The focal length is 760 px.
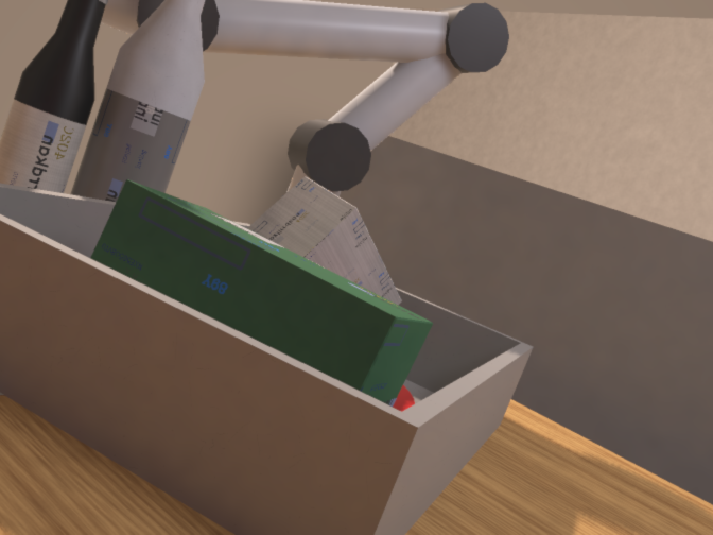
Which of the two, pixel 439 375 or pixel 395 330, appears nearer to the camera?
pixel 395 330

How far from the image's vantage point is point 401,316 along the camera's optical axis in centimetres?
38.4

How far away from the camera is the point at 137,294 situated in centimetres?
32.9

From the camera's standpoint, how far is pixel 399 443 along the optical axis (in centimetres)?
29.0

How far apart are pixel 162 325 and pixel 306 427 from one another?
0.254 ft

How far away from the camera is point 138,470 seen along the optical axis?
1.074 ft

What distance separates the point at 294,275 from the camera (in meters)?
0.384

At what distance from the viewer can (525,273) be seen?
97.2cm

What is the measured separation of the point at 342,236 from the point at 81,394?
26.9 centimetres

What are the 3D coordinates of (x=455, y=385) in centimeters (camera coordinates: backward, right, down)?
(-38.6, 5.0, 6.0)

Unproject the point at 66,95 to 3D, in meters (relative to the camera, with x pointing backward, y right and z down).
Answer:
(-0.603, -0.233, -0.139)

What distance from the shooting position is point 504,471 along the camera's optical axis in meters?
0.542

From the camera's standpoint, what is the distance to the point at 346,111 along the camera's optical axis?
854 mm

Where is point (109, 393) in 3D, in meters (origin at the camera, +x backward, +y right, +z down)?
(-0.333, -0.109, 0.056)

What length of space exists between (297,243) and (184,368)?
250 mm

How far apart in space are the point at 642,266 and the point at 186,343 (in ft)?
2.303

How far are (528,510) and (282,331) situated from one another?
214 millimetres

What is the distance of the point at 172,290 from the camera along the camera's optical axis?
40.3 centimetres

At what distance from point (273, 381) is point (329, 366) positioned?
0.228 ft
